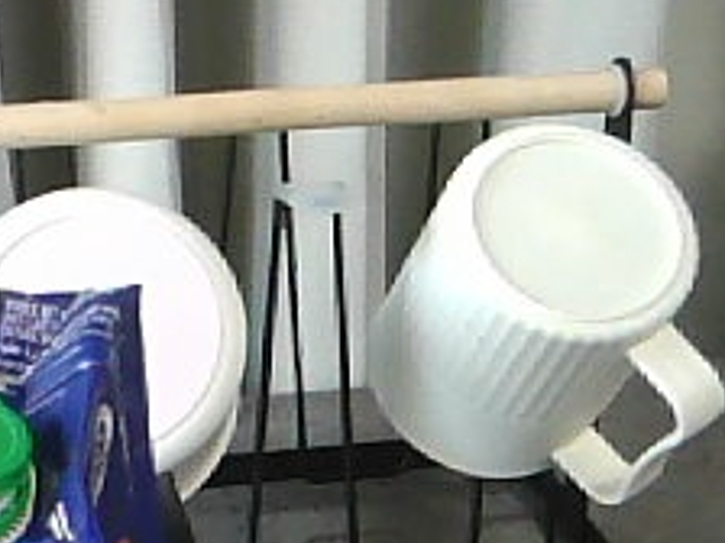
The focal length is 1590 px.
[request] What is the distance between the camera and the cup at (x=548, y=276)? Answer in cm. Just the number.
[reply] 44.9
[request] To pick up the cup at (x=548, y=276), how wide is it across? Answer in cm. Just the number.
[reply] 9.7
